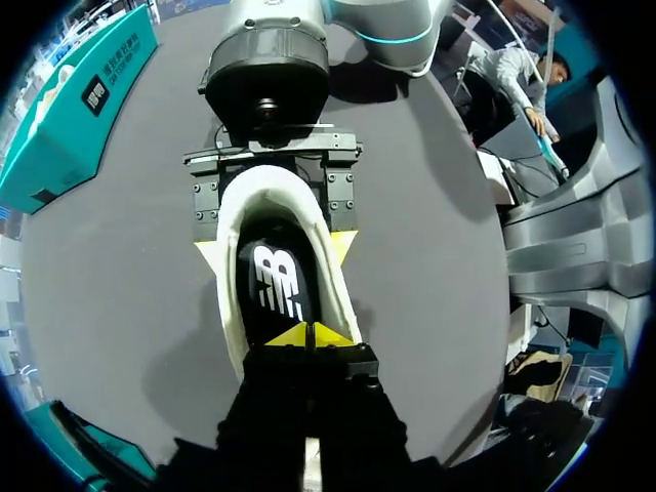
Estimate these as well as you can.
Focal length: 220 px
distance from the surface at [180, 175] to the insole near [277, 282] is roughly 16.7 cm
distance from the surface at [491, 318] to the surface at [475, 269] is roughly 9.0 cm
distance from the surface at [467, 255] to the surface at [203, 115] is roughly 39.3 cm
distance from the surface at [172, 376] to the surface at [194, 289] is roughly 10.5 cm
